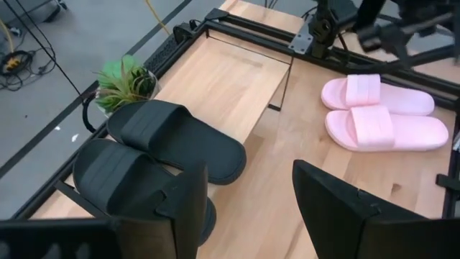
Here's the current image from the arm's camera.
Q: Teleop here, how wide is the black slide at (154,125) so I can set the jaws?
Options: 8.9 centimeters | 2.9 centimeters | 5.0 centimeters | 15.7 centimeters
A: 8.9 centimeters
Q: Find the distance between the pink slide at (358,90) and the camera.
Options: 54.2 centimeters | 32.7 centimeters
A: 54.2 centimeters
